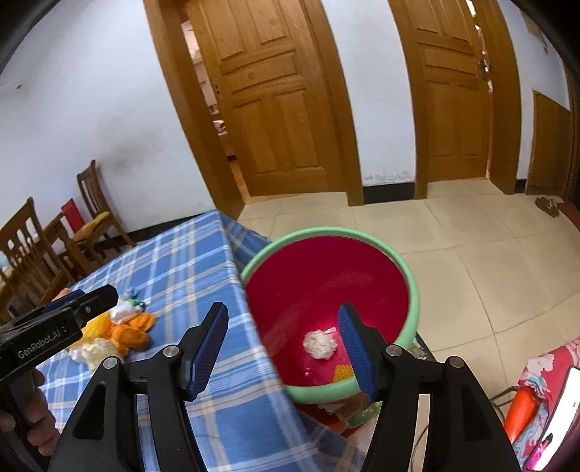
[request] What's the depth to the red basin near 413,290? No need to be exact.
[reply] Close to 21cm.
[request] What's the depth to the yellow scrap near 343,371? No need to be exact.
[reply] Close to 38cm.
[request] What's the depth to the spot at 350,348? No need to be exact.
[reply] Close to 9cm.
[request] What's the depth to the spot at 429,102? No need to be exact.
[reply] Close to 101cm.
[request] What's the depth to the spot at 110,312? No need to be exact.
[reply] Close to 23cm.
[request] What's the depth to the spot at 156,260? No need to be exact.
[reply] Close to 38cm.
